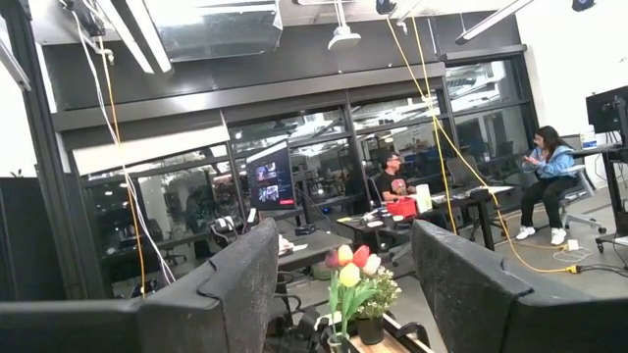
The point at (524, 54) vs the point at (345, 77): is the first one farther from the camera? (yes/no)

yes

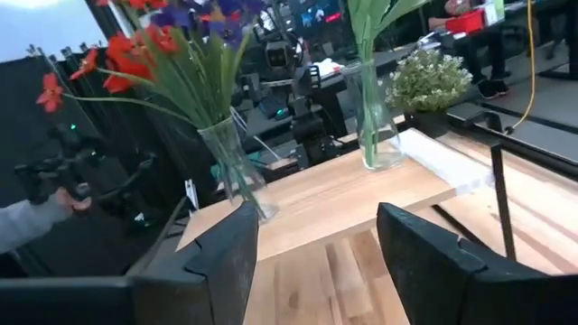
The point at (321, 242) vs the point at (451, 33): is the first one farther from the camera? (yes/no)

no

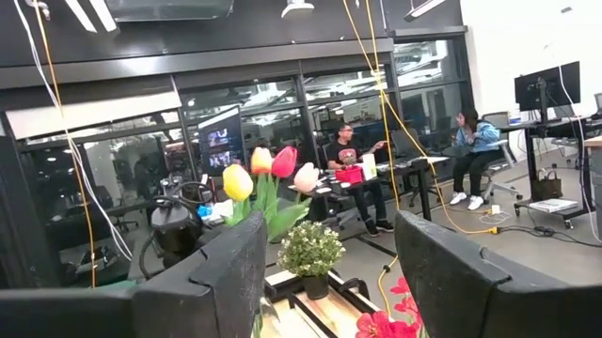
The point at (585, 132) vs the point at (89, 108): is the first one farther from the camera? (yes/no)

no

